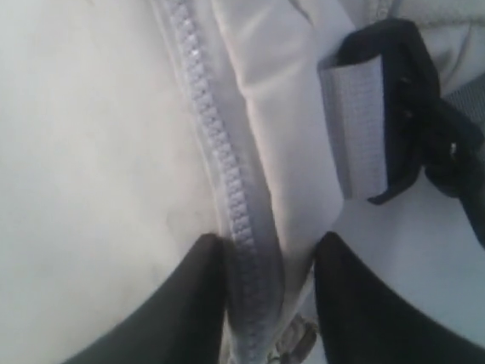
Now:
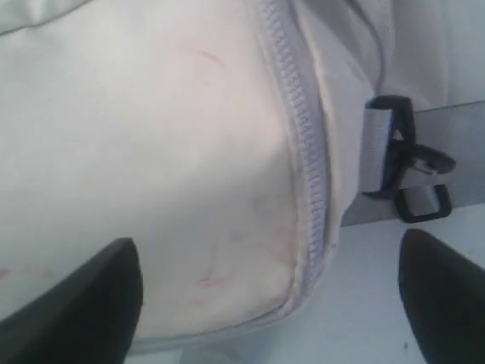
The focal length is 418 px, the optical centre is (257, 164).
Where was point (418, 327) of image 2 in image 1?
on the gripper
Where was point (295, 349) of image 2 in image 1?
out of view
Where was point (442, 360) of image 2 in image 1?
on the gripper
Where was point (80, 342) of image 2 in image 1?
on the gripper
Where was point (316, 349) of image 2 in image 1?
out of view
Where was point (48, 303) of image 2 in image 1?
on the gripper
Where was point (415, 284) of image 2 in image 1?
on the gripper
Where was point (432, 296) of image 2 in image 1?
on the gripper
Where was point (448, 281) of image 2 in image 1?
on the gripper
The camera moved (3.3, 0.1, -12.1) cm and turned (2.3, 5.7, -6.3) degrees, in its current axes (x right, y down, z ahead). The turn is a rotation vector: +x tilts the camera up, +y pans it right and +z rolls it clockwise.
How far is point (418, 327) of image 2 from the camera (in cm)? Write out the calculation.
Same point in image 1: it moves with the camera, so can't triangulate
Estimated depth: about 11.1 cm
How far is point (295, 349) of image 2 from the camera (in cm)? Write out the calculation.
Same point in image 1: out of view, so can't triangulate
Estimated depth: about 26.9 cm
